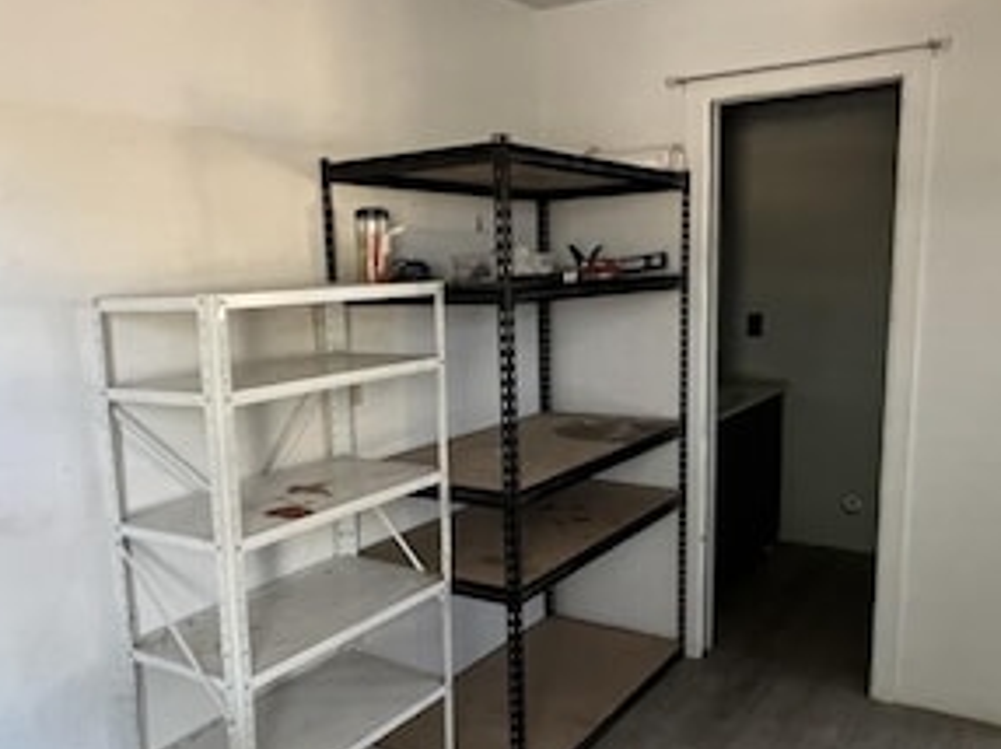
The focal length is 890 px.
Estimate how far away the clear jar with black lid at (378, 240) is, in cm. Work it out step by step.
Opposite edges: (374, 206), (376, 283)
Physical size ≈ 20.1 cm
Size in pixels = √((376 − 374)² + (283 − 206)²) = 77 px
Depth = focal length × physical size ÷ size in pixels = 890 × 20.1 ÷ 77 = 232.3 cm
